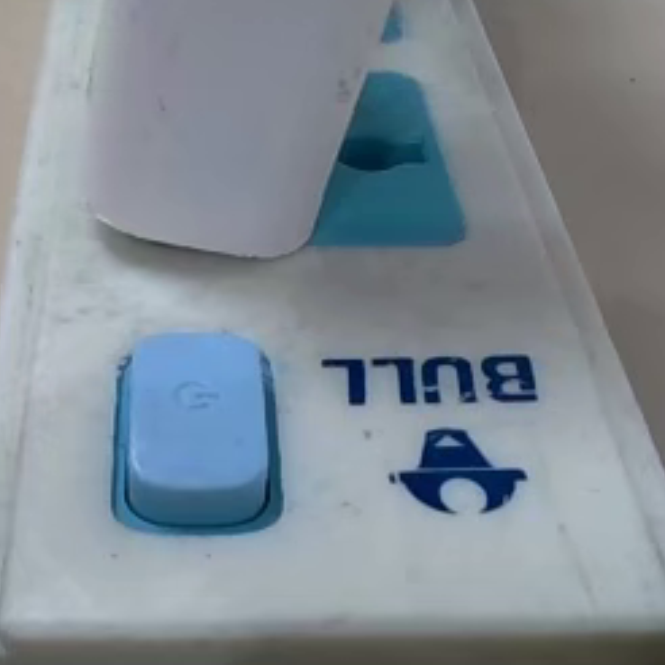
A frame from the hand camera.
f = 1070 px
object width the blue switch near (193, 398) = 11 millimeters
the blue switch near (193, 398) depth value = 80 millimeters
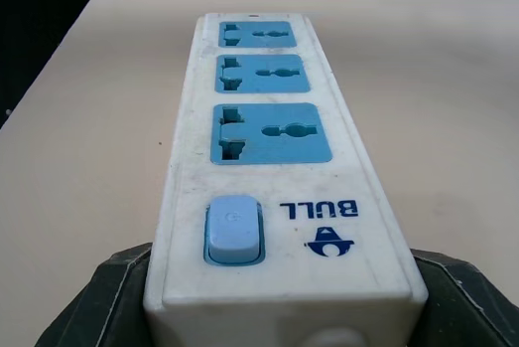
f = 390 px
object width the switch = 10 millimeters
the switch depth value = 77 millimeters
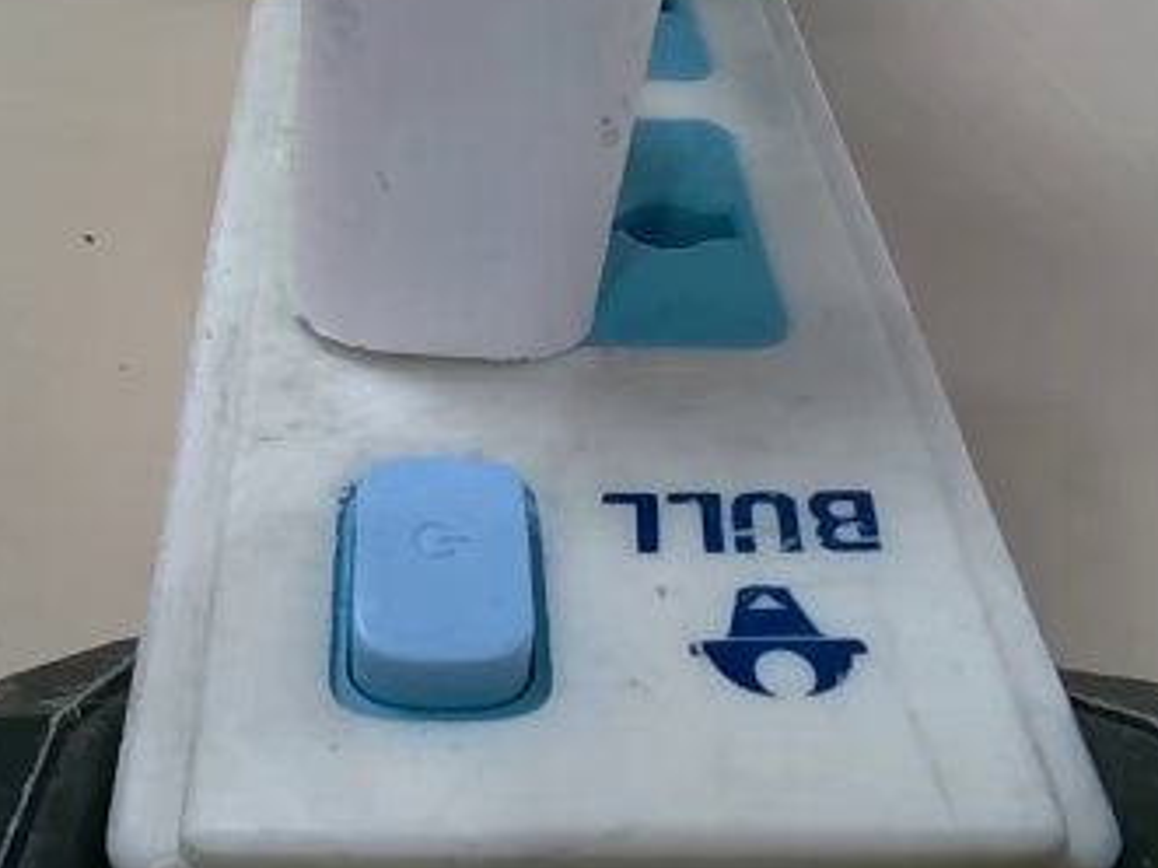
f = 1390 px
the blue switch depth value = 78 millimeters
